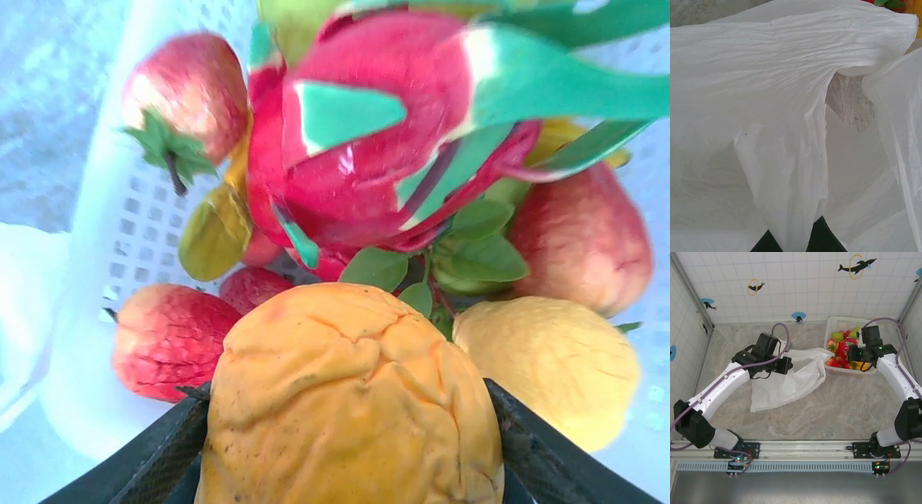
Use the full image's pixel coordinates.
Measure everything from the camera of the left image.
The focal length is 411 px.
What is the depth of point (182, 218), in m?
0.221
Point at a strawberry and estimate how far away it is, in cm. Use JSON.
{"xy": [168, 336], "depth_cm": 16.8}
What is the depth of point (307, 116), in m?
0.130
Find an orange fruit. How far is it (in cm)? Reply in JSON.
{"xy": [351, 405], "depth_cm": 6.9}
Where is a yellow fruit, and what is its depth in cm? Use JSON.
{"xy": [549, 368], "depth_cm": 12.3}
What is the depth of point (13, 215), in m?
0.315
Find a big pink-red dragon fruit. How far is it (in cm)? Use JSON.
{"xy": [366, 158], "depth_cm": 13.1}
